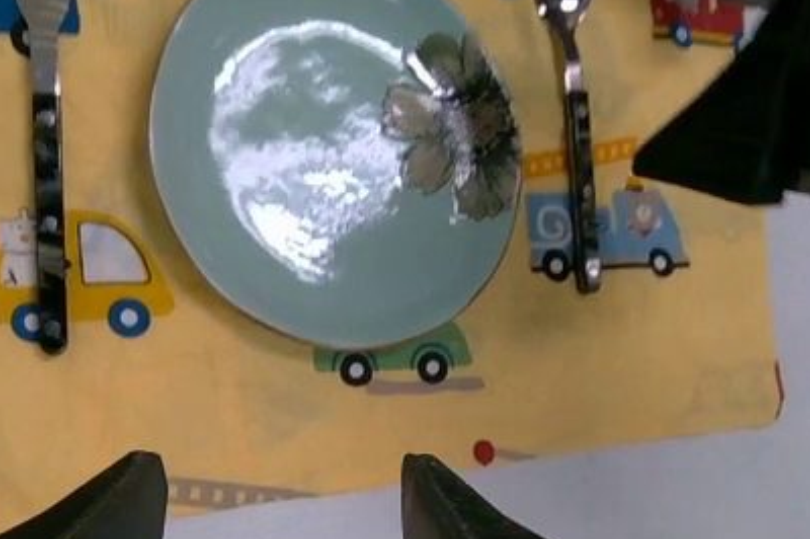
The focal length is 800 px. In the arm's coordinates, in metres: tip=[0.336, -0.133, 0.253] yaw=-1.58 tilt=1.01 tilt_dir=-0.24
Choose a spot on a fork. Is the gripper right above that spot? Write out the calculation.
Fork: at (43, 128)
Spot straight below the gripper: (123, 456)
Offset right in the picture: about -0.038 m
Offset up in the picture: about 0.145 m
Picture right, in the arm's axes = (cos(yaw), sin(yaw)) = (cos(-1.58), sin(-1.58)) = (-0.009, -1.000)
Picture up, in the arm's axes = (-sin(yaw), cos(yaw)) = (1.000, -0.009)
Move = offset right * picture right + offset up * picture up = -0.038 * (-0.009, -1.000) + 0.145 * (1.000, -0.009) = (0.145, 0.037) m
Goal = tip + move = (0.336, -0.133) + (0.145, 0.037) = (0.481, -0.096) m
Distance to move = sqrt(0.145^2 + 0.037^2) = 0.150 m
Lined up (within 0.02 m)? 0.150 >= 0.02, so no
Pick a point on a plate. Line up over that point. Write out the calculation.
Plate: at (286, 150)
Spot straight below the gripper: (123, 456)
Offset right in the picture: about 0.076 m
Offset up in the picture: about 0.150 m
Picture right, in the arm's axes = (cos(yaw), sin(yaw)) = (cos(-1.58), sin(-1.58)) = (-0.009, -1.000)
Picture up, in the arm's axes = (-sin(yaw), cos(yaw)) = (1.000, -0.009)
Move = offset right * picture right + offset up * picture up = 0.076 * (-0.009, -1.000) + 0.150 * (1.000, -0.009) = (0.149, -0.077) m
Goal = tip + move = (0.336, -0.133) + (0.149, -0.077) = (0.485, -0.210) m
Distance to move = sqrt(0.149^2 + (-0.077)^2) = 0.168 m
Lined up before the move (within 0.02 m)? 0.168 >= 0.02, so no
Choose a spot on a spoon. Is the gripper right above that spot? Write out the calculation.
Spoon: at (572, 88)
Spot straight below the gripper: (123, 456)
Offset right in the picture: about 0.245 m
Offset up in the picture: about 0.205 m
Picture right, in the arm's axes = (cos(yaw), sin(yaw)) = (cos(-1.58), sin(-1.58)) = (-0.009, -1.000)
Picture up, in the arm's axes = (-sin(yaw), cos(yaw)) = (1.000, -0.009)
Move = offset right * picture right + offset up * picture up = 0.245 * (-0.009, -1.000) + 0.205 * (1.000, -0.009) = (0.203, -0.247) m
Goal = tip + move = (0.336, -0.133) + (0.203, -0.247) = (0.539, -0.380) m
Distance to move = sqrt(0.203^2 + (-0.247)^2) = 0.320 m
Lined up (within 0.02 m)? 0.320 >= 0.02, so no
